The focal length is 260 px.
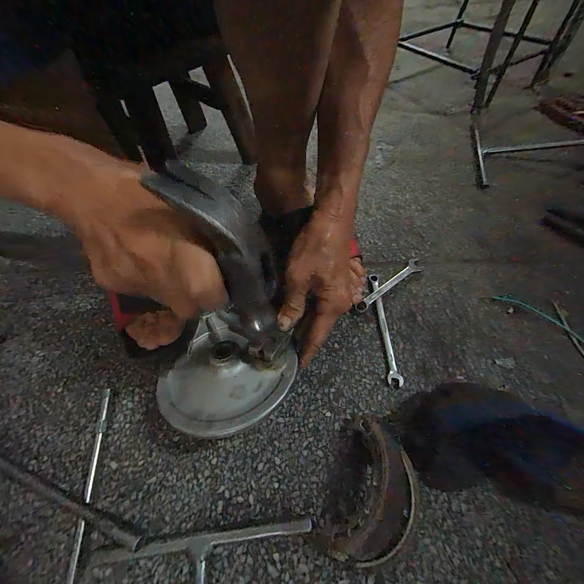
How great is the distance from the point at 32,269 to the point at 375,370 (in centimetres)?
51.1

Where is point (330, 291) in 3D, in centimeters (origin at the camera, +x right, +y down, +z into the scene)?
(3.3, -0.1, 22.6)

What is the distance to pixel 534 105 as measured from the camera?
1.517ft

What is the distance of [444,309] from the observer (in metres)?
0.318

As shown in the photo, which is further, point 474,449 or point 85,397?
point 85,397

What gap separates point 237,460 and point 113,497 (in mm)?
115

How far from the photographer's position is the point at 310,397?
27.6cm

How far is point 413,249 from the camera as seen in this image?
1.200ft

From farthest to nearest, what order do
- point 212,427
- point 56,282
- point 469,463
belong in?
1. point 56,282
2. point 469,463
3. point 212,427

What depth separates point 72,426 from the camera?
10.81 inches

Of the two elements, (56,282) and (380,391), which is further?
(56,282)

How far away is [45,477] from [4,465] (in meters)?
0.046

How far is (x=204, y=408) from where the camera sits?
0.218 meters

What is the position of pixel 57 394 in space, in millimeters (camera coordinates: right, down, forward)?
(-261, 114, 293)

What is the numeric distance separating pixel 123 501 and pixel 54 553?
0.200 ft

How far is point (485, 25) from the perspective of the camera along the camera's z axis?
20.44 inches

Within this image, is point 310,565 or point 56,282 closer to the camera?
point 310,565

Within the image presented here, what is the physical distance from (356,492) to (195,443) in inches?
6.22

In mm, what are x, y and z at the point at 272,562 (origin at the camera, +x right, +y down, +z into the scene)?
(-16, 221, 215)

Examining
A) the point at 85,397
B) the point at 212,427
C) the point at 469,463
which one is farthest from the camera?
the point at 85,397

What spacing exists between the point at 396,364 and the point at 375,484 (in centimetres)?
11.3

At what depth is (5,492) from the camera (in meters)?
0.248

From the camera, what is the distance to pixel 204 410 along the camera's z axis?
21.7 cm
